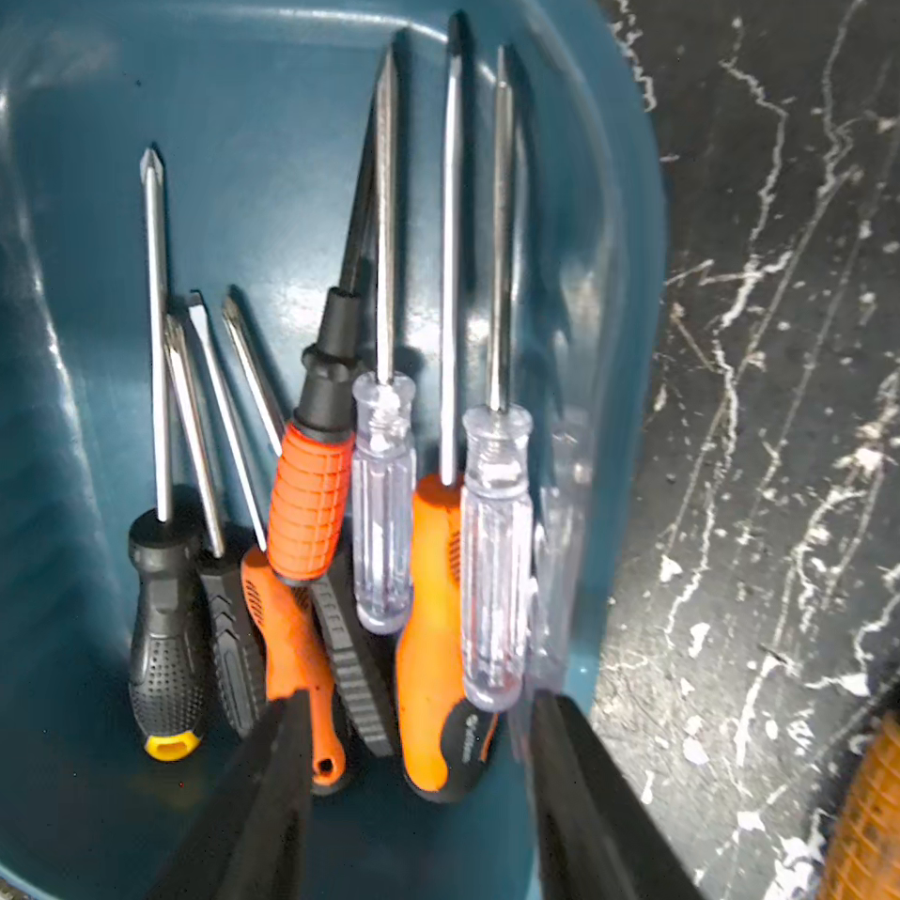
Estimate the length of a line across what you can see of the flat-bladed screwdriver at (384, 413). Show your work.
Physical size ≈ 13.6 cm
Endpoints: (379, 633), (393, 49)
Size in pixels = √((393 − 379)² + (633 − 49)²) = 584 px
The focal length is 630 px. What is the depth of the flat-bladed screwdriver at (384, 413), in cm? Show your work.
Depth = focal length × physical size / size in pixels = 630 × 13.6 / 584 = 14.7 cm
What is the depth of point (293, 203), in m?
0.159
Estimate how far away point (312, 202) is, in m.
0.158
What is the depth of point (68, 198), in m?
0.166
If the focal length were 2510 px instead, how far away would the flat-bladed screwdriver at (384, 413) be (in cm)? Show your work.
Depth = focal length × physical size / size in pixels = 2510 × 13.6 / 584 = 58.5 cm
